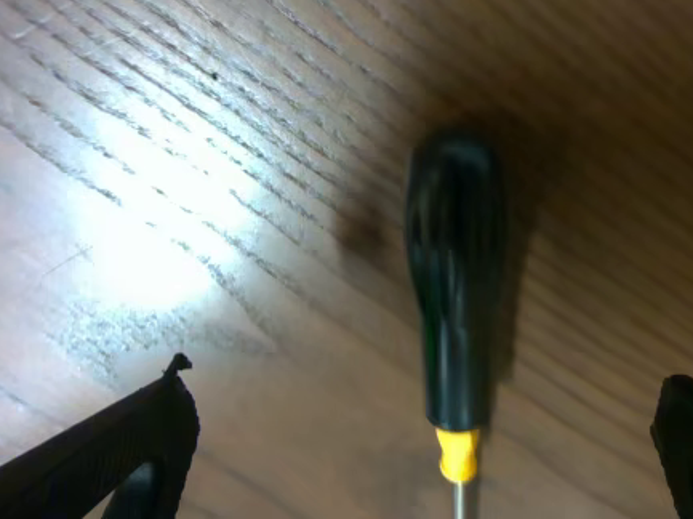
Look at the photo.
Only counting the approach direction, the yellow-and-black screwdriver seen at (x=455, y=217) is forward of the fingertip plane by three centimetres.
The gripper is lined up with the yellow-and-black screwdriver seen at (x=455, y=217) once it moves one centimetre to the right and three centimetres up.
